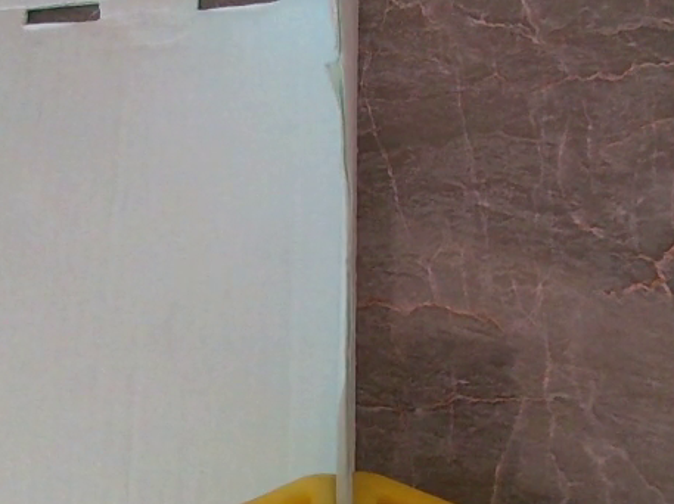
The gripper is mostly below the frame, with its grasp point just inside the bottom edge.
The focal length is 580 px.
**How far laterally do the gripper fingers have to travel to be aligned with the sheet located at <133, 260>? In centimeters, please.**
left: 4.6 cm

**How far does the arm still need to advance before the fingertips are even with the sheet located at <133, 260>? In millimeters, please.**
45 mm

